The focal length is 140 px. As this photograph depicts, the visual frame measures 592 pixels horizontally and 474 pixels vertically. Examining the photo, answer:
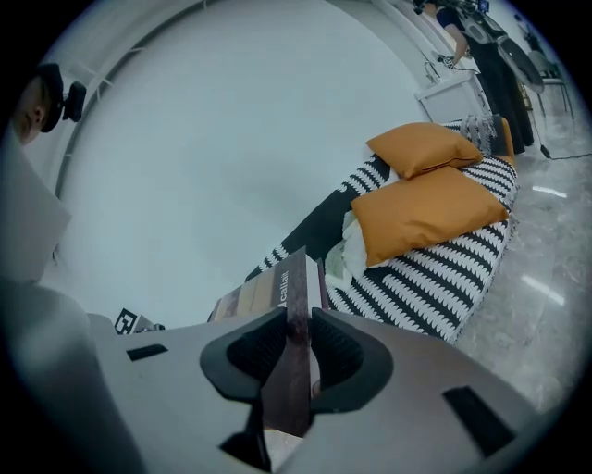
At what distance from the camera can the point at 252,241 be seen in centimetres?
76.3

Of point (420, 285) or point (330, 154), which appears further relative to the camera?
point (330, 154)

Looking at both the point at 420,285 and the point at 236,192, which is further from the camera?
the point at 236,192

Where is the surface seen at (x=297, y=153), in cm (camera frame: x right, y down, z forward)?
(-1.7, -46.6, 69.0)

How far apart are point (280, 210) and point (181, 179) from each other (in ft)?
1.94

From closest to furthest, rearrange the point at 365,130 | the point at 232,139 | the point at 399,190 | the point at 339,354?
the point at 339,354, the point at 399,190, the point at 232,139, the point at 365,130

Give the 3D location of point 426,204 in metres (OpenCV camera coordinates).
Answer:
(0.428, -0.118, 0.372)

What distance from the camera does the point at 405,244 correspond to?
1.209ft

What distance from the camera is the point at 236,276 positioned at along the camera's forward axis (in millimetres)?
796

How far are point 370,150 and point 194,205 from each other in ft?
3.60

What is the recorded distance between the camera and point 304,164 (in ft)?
2.34

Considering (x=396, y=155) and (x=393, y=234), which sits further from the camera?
(x=396, y=155)

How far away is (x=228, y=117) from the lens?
56.4cm

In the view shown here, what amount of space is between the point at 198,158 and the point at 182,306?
98.8 cm

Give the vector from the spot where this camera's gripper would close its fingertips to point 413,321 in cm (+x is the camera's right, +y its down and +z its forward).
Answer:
(33.7, 19.0, 20.2)

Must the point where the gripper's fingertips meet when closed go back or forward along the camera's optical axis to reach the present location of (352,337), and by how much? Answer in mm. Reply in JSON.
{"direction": "back", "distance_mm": 44}

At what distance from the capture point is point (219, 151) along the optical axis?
60.8 cm

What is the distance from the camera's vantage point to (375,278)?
0.51 m

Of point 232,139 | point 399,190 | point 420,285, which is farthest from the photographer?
point 232,139

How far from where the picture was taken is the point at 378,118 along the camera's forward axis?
0.71 metres

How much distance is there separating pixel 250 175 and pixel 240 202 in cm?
15.0

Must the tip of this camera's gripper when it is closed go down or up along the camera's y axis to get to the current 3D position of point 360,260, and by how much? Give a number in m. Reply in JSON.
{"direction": "down", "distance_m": 0.041}

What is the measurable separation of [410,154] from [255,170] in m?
0.74

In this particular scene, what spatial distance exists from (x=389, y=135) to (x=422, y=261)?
0.67m

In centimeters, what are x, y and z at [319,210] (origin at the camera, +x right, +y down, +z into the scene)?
(10.5, -15.5, 75.2)

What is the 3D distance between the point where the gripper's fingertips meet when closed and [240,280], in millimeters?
814

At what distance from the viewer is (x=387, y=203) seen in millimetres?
487
